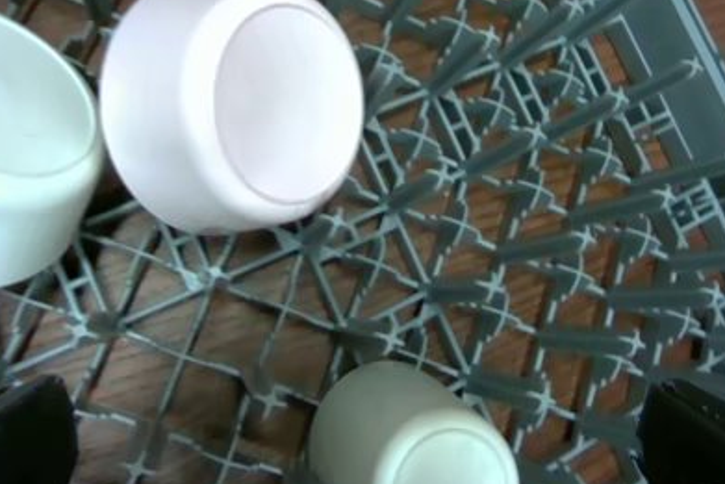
The gap between the jaw tips and the small white cup at (228,78) is about 15.8 centimetres.
The grey dish rack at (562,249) is located 22.0 centimetres from the end effector's fingertips.
